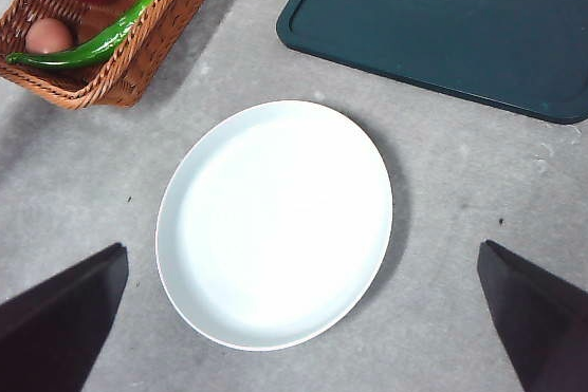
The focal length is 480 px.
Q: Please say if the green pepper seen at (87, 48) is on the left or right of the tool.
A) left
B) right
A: A
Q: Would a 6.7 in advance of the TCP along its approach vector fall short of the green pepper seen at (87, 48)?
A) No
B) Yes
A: B
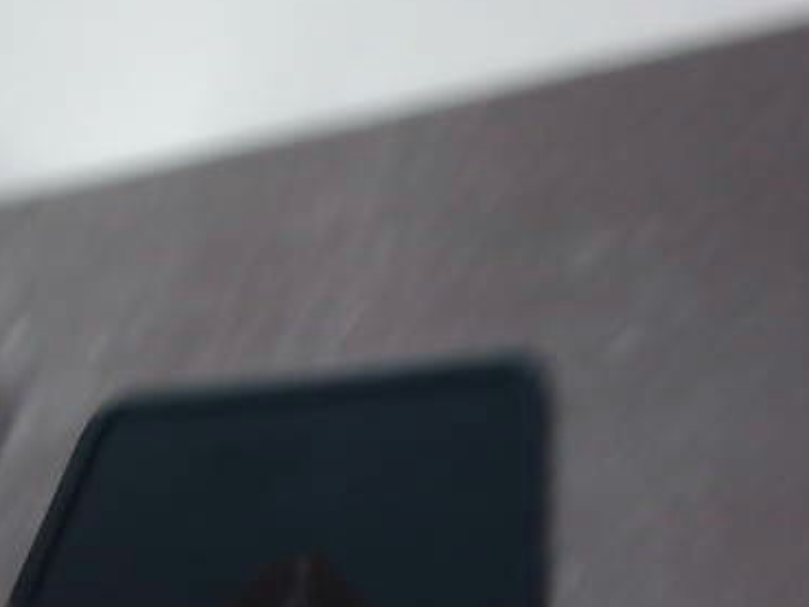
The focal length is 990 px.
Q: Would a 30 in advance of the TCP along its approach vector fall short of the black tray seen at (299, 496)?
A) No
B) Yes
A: A
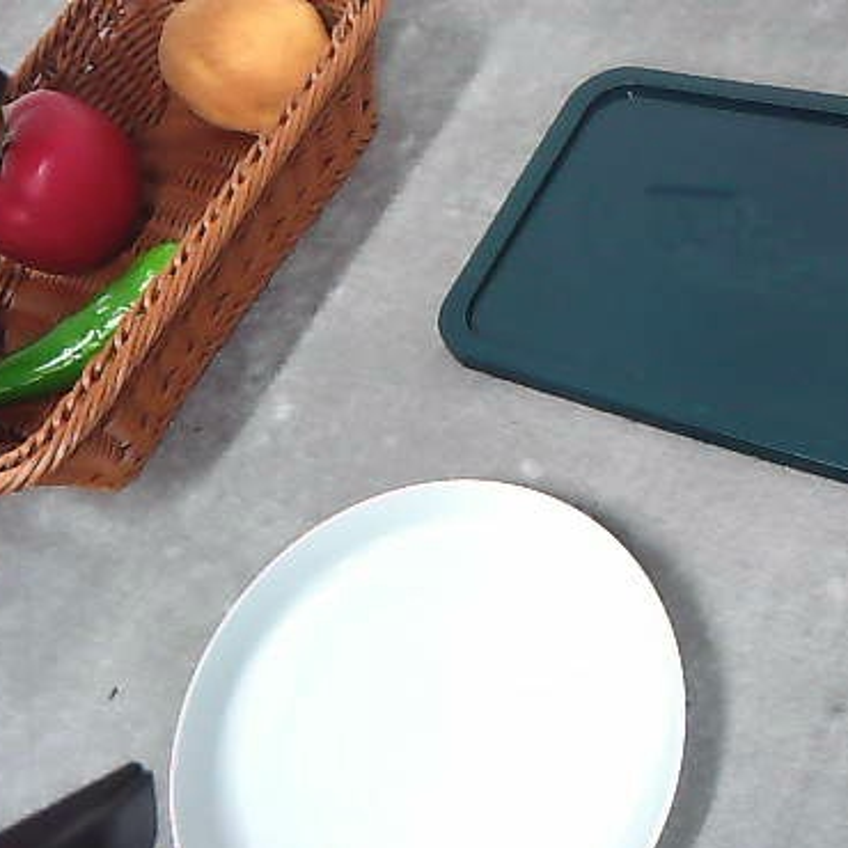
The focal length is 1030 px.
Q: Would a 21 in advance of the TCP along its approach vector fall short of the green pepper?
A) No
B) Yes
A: A
